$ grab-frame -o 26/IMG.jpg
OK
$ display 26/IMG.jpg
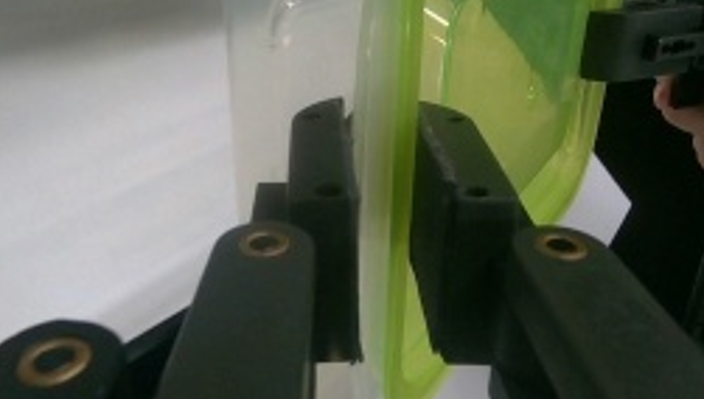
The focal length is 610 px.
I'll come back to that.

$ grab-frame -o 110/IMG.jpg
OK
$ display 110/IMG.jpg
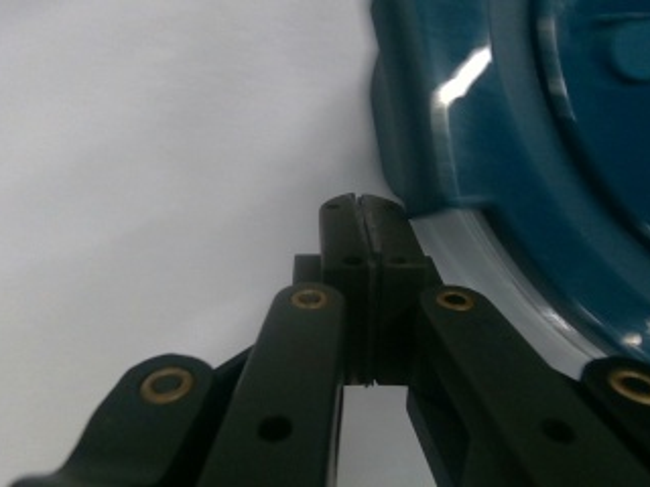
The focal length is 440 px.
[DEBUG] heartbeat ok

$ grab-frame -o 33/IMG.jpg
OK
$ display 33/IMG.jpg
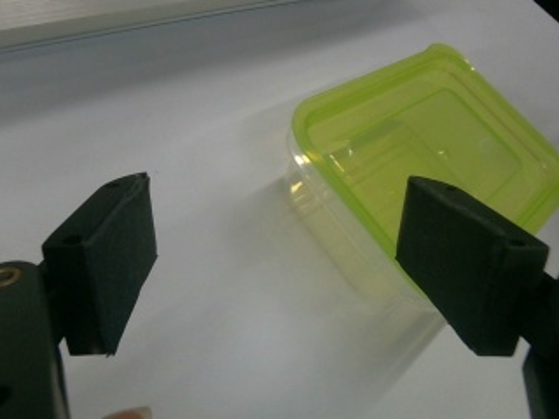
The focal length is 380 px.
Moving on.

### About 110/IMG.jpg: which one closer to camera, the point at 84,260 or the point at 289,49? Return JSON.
{"value": "point at 84,260"}

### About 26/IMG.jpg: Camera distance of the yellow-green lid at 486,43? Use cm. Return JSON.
{"value_cm": 18.9}

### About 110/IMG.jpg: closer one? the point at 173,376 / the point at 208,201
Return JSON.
{"value": "point at 173,376"}

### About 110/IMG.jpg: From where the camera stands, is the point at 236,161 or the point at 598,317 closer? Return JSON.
{"value": "point at 598,317"}

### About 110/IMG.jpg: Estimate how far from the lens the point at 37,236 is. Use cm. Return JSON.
{"value_cm": 11.9}

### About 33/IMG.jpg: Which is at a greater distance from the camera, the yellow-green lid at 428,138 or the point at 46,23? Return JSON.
{"value": "yellow-green lid at 428,138"}

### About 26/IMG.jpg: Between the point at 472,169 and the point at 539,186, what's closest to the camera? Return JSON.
{"value": "point at 472,169"}

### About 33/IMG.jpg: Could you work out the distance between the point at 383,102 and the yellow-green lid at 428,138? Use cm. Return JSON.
{"value_cm": 7.4}

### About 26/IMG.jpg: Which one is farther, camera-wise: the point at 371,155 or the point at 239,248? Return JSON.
{"value": "point at 371,155"}

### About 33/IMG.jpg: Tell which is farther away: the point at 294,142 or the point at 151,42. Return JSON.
{"value": "point at 151,42"}

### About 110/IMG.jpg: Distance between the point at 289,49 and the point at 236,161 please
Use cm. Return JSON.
{"value_cm": 4.1}

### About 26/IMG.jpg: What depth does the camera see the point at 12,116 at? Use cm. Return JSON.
{"value_cm": 21.9}

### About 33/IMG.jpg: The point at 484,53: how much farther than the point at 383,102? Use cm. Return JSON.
{"value_cm": 16.5}

